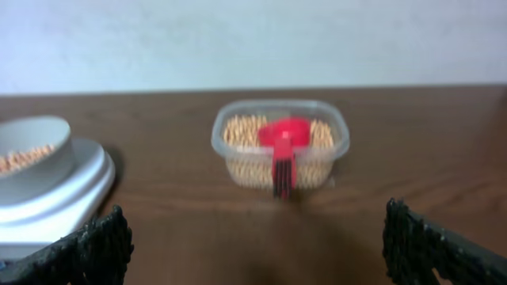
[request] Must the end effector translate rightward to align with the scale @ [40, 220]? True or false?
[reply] false
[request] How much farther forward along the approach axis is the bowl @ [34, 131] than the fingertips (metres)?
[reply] 0.219 metres.
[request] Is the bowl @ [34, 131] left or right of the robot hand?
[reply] Left, no doubt.
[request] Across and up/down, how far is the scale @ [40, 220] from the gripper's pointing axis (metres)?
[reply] You'd move 0.220 metres to the left and 0.114 metres down.
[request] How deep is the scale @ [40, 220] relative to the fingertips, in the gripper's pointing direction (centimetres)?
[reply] Something like 13.3 centimetres.
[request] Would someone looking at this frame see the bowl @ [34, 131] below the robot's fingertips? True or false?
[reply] False.
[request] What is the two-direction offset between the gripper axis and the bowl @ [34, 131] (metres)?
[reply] The in-plane displacement from the gripper axis to the bowl @ [34, 131] amounts to 0.271 metres to the left and 0.050 metres down.
